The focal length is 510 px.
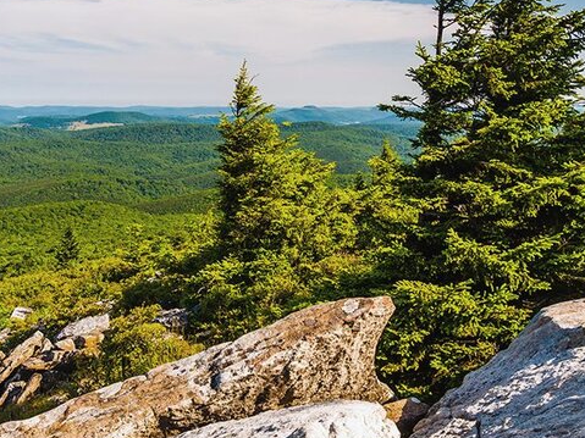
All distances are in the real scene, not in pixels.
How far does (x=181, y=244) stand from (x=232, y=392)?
2688cm

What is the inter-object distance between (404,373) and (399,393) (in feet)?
3.67

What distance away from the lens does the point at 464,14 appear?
16.3 m

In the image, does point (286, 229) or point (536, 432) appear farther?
point (286, 229)

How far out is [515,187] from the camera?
14.1 metres

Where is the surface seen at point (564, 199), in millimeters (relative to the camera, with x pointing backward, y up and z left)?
(-15259, 534, -7356)

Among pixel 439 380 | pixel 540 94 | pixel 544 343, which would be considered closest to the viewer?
pixel 544 343

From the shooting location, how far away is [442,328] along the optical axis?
45.4 ft

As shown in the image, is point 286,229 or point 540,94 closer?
point 540,94

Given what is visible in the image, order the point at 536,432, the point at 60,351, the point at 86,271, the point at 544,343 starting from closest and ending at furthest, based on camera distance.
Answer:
the point at 536,432 → the point at 544,343 → the point at 60,351 → the point at 86,271

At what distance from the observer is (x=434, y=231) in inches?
579

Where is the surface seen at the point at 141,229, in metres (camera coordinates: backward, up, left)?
(-33.81, -0.77, 10.48)

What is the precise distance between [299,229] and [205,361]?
12081 millimetres

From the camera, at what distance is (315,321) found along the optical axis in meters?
11.5

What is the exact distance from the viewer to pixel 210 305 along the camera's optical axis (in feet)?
73.6

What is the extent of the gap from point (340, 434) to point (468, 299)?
21.8ft

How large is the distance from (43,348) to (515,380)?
2525 centimetres

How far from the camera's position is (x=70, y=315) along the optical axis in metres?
34.6

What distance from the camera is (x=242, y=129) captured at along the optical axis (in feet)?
78.0

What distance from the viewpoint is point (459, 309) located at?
1336 cm

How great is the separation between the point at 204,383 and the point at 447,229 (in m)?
7.86

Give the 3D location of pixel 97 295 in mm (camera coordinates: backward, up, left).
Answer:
(-43115, -6875, 17424)

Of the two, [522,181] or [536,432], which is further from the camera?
[522,181]
